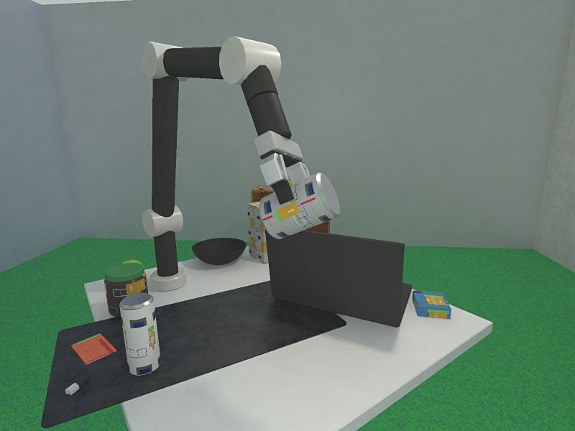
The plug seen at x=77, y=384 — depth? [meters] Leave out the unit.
0.554
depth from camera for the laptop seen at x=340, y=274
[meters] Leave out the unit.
0.735
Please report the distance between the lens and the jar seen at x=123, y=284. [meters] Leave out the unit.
0.746
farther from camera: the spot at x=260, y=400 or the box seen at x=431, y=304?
box seen at x=431, y=304
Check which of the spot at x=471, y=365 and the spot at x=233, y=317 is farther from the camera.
spot at x=471, y=365
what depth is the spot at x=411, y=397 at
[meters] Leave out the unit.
1.614
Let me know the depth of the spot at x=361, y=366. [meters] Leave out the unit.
0.608
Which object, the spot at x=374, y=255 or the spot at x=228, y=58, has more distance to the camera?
spot at x=374, y=255
